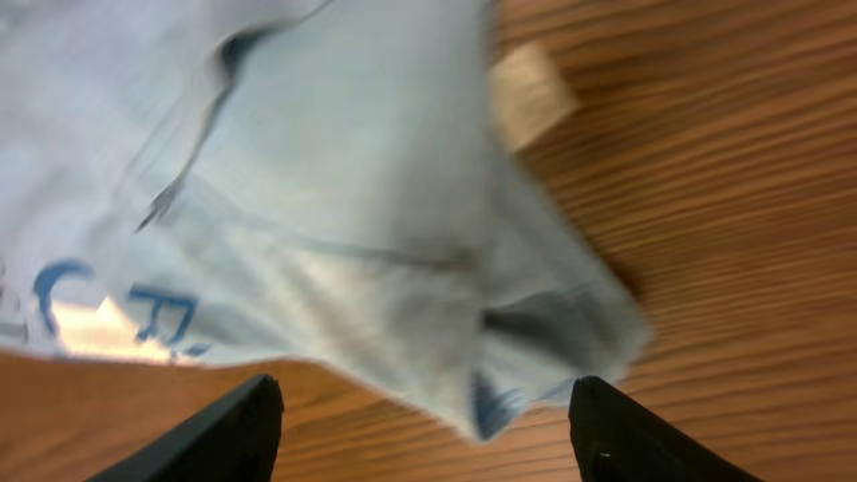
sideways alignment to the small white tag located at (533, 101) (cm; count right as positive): +3.5
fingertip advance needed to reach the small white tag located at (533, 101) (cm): 7.6
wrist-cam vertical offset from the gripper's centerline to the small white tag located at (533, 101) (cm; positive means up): +5.3
